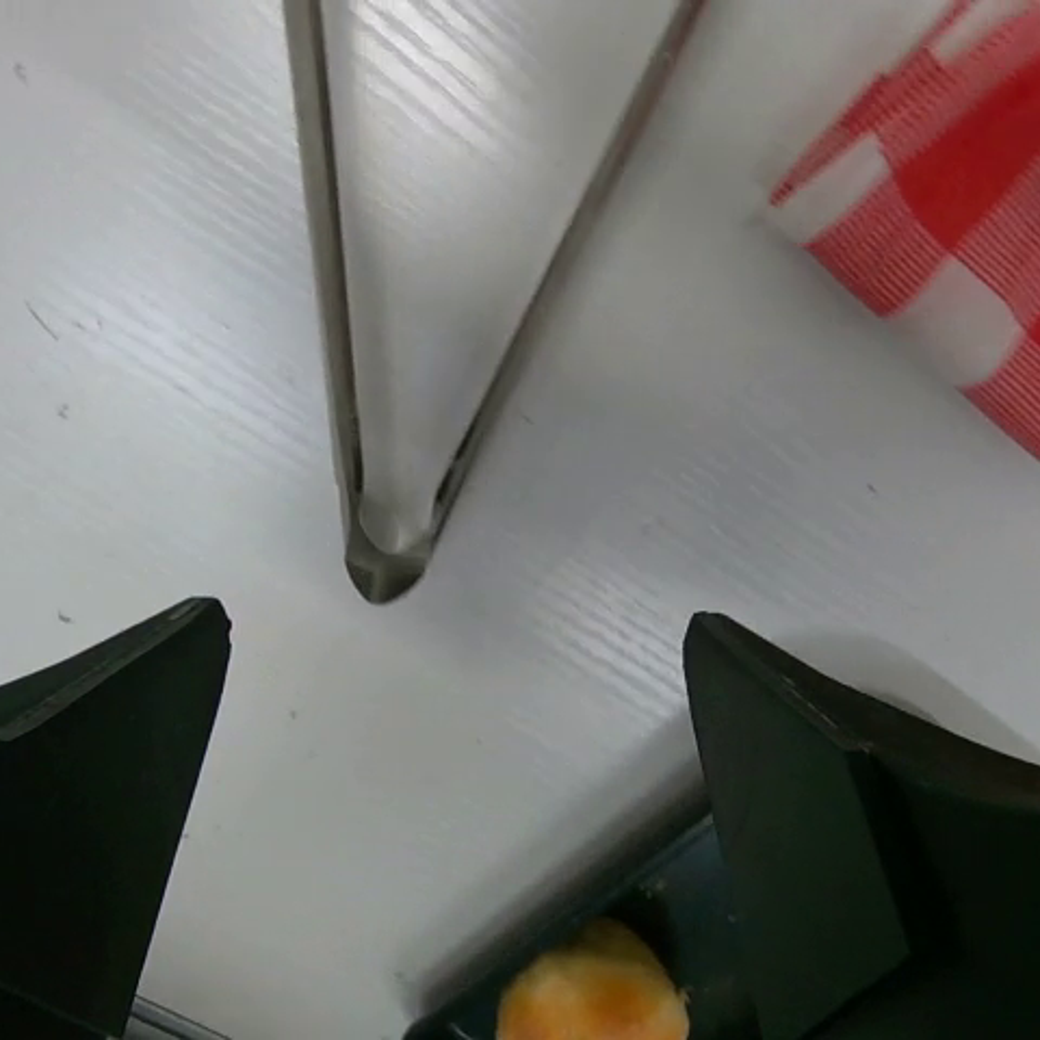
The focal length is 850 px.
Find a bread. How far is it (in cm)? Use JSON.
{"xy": [599, 986], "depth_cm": 27.4}
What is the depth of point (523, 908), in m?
0.30
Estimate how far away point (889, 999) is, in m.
0.07
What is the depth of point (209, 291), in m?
0.21
